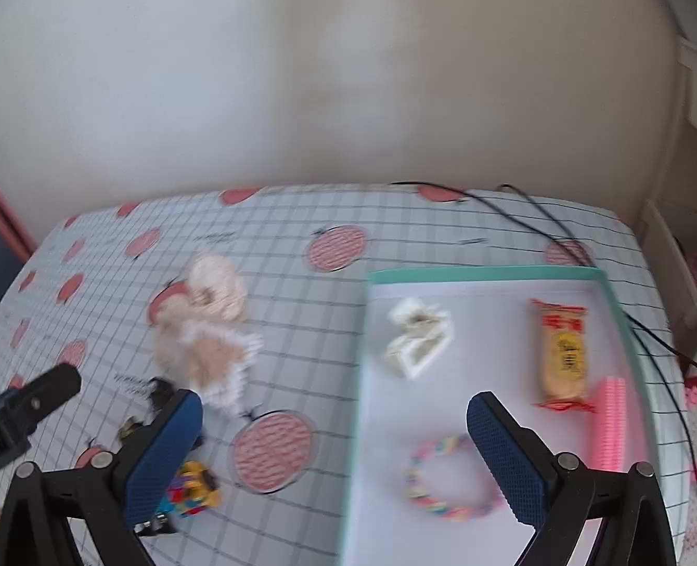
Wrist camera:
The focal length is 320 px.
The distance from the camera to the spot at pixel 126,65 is 15 in.
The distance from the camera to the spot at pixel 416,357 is 9 in.
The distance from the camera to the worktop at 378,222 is 14 in.
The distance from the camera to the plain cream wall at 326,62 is 14 in.
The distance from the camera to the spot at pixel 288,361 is 10 in.
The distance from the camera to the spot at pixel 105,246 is 18 in.
